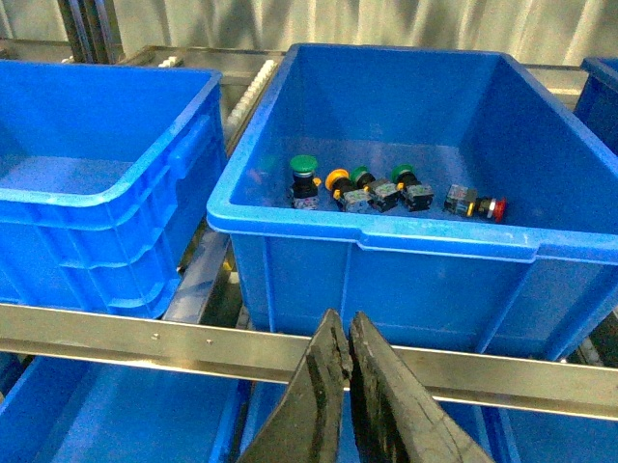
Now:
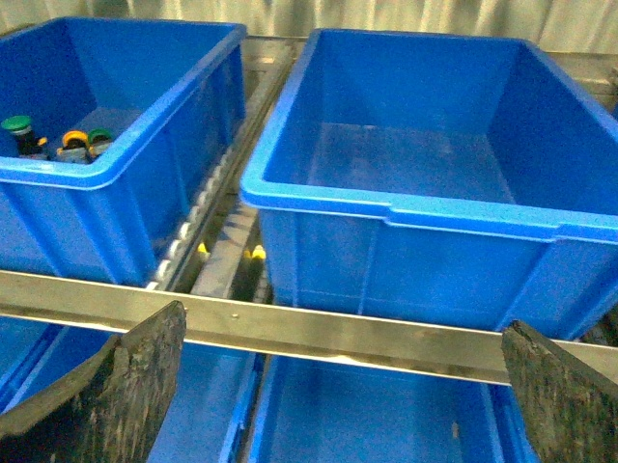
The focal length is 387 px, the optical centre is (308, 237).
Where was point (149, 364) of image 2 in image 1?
on the gripper
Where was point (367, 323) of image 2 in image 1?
hidden
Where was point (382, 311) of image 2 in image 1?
hidden
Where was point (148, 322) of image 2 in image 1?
on the gripper
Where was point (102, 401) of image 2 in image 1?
on the gripper
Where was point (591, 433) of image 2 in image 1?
on the gripper
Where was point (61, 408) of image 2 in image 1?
on the gripper
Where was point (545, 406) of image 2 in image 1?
on the gripper
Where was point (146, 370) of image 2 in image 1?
on the gripper
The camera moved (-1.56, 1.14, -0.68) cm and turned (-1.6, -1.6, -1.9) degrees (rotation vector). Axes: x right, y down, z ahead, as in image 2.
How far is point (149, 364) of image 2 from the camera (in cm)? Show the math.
Match in image 1: it moves with the camera, so can't triangulate
Estimated depth ≈ 8.0 cm
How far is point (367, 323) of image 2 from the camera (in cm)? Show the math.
Match in image 1: hidden, so can't triangulate
Estimated depth ≈ 37.1 cm
